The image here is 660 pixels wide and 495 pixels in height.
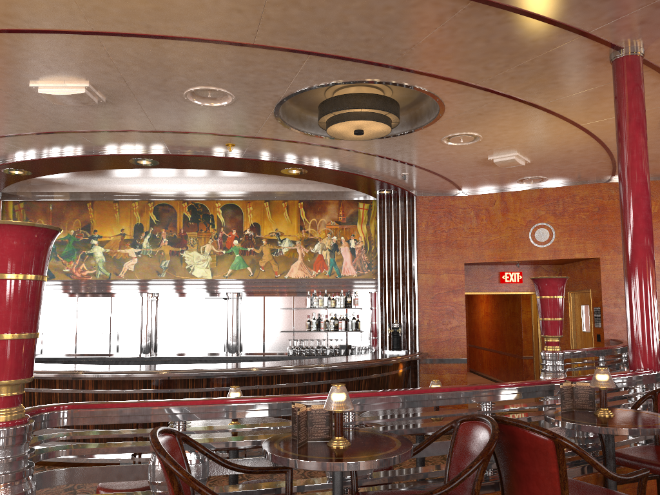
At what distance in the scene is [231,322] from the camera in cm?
941

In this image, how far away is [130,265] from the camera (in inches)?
373

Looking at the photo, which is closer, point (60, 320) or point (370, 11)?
point (370, 11)

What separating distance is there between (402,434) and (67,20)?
11.0 ft

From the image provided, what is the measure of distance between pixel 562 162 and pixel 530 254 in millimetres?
1780

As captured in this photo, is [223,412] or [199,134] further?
[199,134]

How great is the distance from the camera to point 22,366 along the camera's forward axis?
2.21 m

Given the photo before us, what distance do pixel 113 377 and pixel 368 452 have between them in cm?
463

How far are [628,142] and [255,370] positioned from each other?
4326 mm

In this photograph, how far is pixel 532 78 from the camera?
4.77 metres

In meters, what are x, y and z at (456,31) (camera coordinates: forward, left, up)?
(3.97, -0.88, 1.55)

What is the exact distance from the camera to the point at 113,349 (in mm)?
9548

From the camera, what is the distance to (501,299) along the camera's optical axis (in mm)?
13025

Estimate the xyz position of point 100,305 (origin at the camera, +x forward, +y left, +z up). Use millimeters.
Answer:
(9615, 3866, -848)

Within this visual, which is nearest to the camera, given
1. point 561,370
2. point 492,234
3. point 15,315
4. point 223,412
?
point 15,315

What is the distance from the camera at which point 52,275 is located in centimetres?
945

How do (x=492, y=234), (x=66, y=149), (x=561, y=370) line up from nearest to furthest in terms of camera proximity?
(x=561, y=370)
(x=66, y=149)
(x=492, y=234)

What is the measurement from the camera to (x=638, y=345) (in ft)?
13.2

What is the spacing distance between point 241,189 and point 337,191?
161cm

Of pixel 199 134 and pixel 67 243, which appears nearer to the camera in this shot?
pixel 199 134

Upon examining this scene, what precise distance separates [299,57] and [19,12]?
189cm

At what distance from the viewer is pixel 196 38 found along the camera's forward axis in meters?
4.04

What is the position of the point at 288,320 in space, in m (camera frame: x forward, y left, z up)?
(9.62, 0.70, -1.10)
